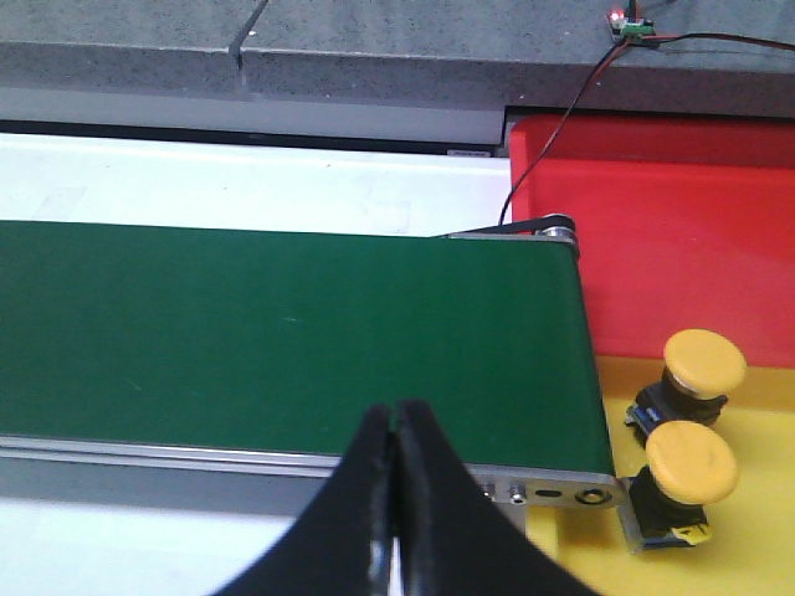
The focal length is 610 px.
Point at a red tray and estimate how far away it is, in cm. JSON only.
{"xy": [680, 204], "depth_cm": 49.5}
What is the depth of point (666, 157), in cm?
52.5
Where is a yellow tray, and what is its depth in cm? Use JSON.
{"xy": [747, 559], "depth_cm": 30.8}
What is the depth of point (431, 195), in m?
0.513
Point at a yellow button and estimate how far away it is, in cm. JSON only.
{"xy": [691, 462], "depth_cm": 26.4}
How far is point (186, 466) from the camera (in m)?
0.289
